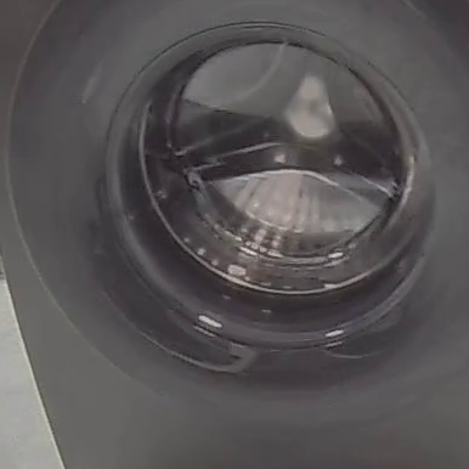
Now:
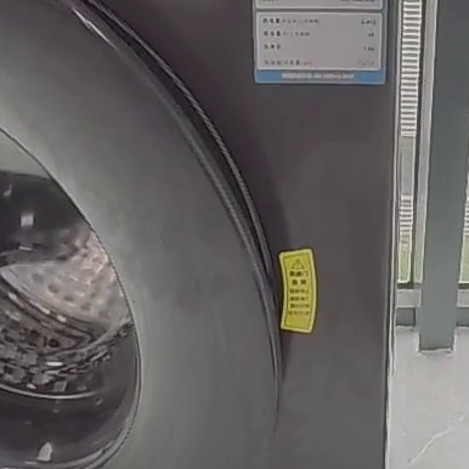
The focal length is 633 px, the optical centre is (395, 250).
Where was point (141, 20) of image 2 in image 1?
[467, 0]
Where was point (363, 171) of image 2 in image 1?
out of view
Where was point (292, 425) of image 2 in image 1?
out of view
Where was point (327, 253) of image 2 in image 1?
out of view
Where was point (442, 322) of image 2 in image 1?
out of view
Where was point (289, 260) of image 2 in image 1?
out of view
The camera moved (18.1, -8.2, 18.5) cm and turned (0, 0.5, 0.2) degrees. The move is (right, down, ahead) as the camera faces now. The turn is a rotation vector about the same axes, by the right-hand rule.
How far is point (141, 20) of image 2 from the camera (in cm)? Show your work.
In image 1: (467, 0)
Lens distortion: too large to triangulate
Depth: about 29.7 cm
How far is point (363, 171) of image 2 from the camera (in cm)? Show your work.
In image 1: out of view, so can't triangulate
Depth: about 33.8 cm
